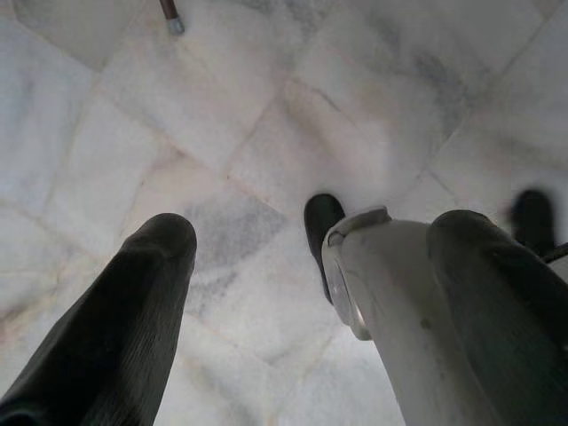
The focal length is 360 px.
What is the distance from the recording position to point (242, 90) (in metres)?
0.577

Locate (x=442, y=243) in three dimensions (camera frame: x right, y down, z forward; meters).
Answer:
(0.041, 0.008, 0.094)

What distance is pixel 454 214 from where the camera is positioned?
9.7 centimetres

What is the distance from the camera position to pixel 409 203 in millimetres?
585

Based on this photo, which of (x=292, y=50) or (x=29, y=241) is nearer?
(x=292, y=50)

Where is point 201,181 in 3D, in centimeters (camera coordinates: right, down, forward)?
(-14.1, -5.4, 59.6)

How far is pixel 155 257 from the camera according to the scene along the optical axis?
0.076m

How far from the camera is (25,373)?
5.6 cm

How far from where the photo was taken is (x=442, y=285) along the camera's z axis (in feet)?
0.312

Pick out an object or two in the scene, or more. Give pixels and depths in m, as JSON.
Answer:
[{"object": "pale marble floor", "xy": [265, 114], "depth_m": 0.580}]

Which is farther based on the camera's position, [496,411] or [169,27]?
[169,27]

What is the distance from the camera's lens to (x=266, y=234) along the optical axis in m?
0.599

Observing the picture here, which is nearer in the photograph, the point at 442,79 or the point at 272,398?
the point at 442,79

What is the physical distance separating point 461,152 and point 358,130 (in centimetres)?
16.8

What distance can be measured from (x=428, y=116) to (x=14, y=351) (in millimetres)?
821

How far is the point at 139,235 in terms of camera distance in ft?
0.277

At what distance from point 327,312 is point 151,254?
56.1cm

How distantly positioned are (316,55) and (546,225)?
45.9 cm
